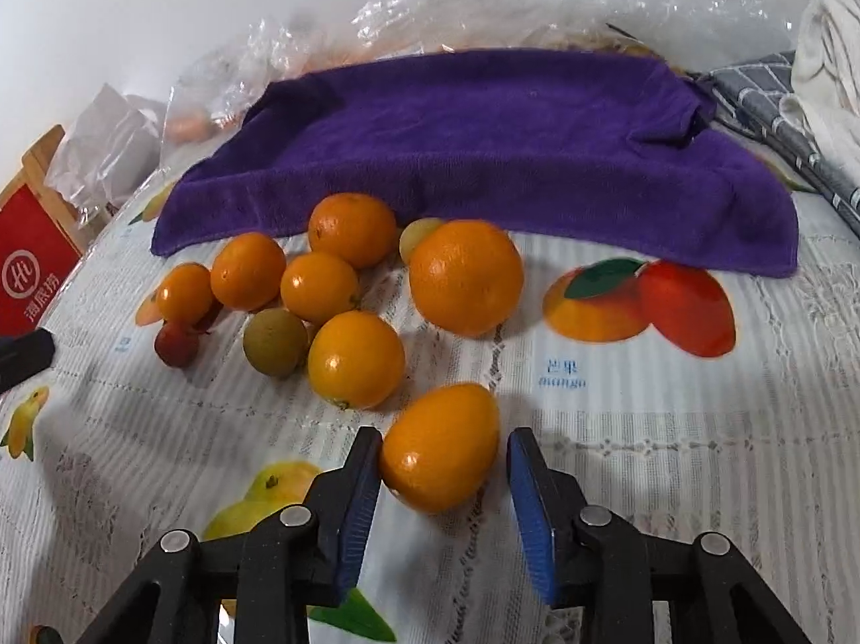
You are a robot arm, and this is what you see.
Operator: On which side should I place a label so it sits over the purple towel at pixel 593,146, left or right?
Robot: Right
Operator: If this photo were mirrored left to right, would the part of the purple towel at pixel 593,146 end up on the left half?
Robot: Yes
